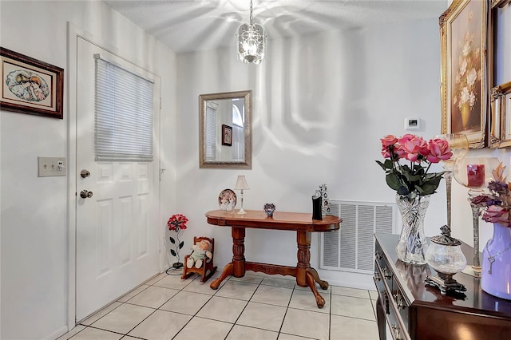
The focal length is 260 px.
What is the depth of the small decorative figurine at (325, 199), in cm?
253.3
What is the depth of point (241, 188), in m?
2.637
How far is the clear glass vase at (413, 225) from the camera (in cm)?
118.8
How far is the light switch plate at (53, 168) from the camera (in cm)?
178.7
